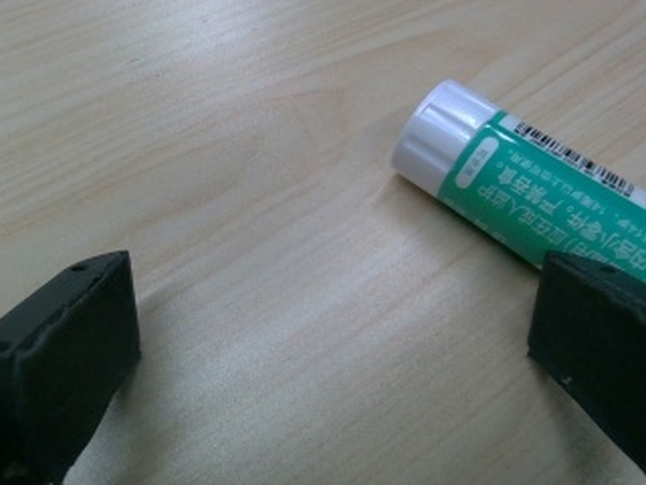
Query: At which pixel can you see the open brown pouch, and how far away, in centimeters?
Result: I can't see the open brown pouch here.
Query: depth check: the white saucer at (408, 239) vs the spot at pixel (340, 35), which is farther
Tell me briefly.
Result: I can't answer that: there isn't a white saucer in the photo.
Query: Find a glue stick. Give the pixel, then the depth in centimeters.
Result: (558, 203), 10cm
